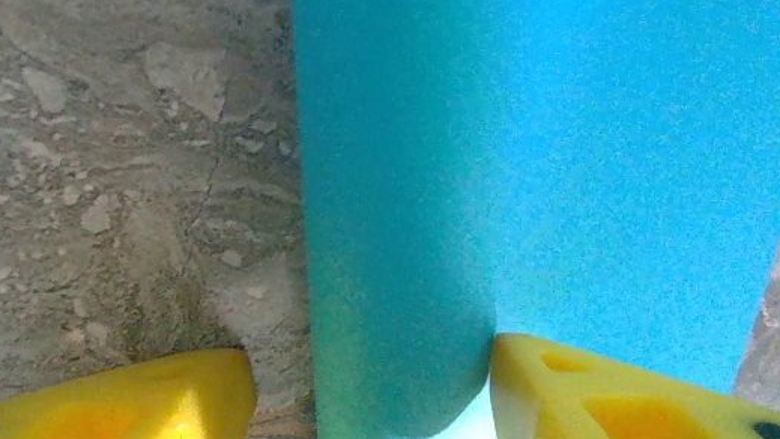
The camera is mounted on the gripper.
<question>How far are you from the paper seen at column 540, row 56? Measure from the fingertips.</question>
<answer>around 5.5 cm</answer>
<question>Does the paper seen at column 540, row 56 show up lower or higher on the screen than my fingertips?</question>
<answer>higher</answer>
